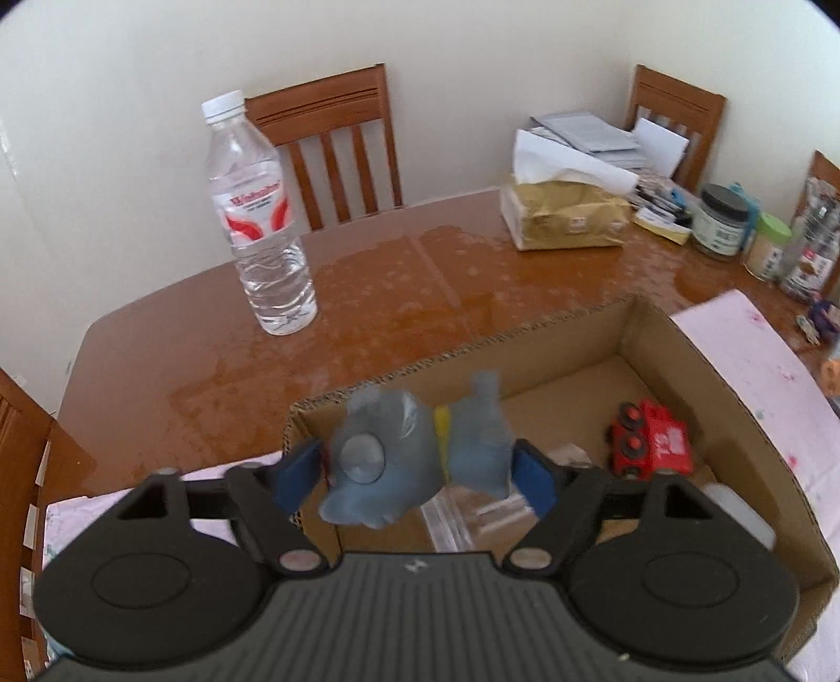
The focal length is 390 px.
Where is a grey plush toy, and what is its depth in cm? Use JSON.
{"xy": [395, 450], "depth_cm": 12.1}
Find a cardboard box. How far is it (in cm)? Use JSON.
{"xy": [567, 370], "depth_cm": 27.4}
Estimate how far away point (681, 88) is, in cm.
80.2
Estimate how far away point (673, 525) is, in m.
0.061
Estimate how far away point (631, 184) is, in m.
0.321
